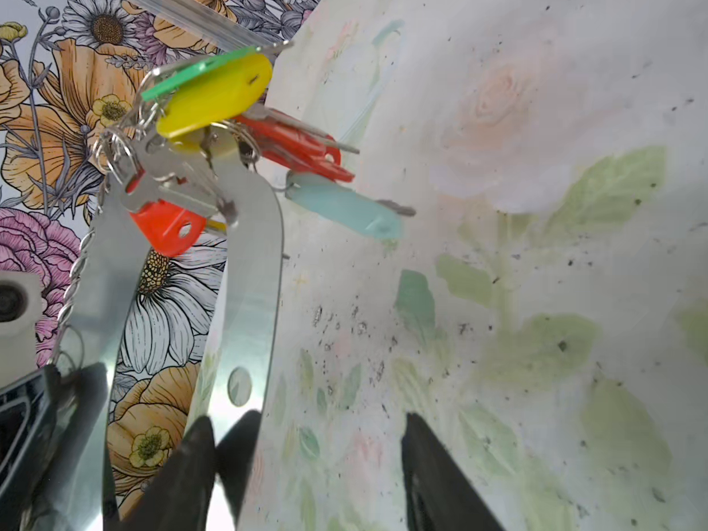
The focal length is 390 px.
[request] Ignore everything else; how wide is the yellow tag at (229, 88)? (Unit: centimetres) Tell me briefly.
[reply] Best guess: 1.5 centimeters.
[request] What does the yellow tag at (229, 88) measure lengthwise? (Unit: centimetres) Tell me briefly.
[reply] Estimated 3.9 centimeters.
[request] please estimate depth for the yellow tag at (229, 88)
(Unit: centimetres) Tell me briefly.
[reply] It's 12.4 centimeters away.
